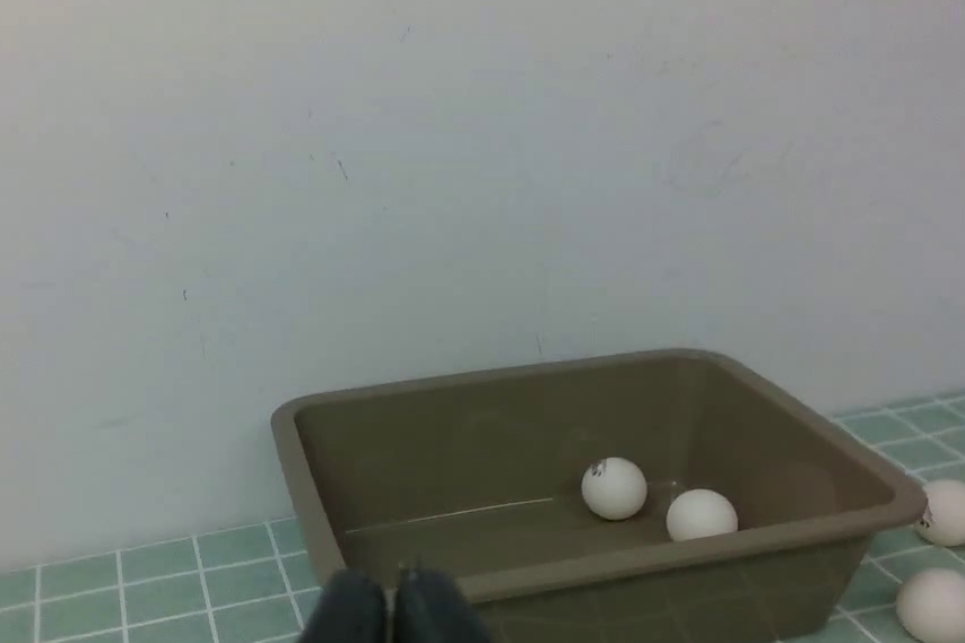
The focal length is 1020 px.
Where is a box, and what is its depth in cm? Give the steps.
Location: (319, 512)
Opposite edges: (310, 556), (904, 471)
Span in the image = √((904 - 310)² + (556 - 471)²) = 600 px
Physical span ≈ 30.7 cm
Distance from the camera = focal length · physical span / span in the image = 1020 · 30.7 / 600 = 52.2 cm
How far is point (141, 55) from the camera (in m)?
0.534
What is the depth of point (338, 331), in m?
0.634
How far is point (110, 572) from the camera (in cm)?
62.7
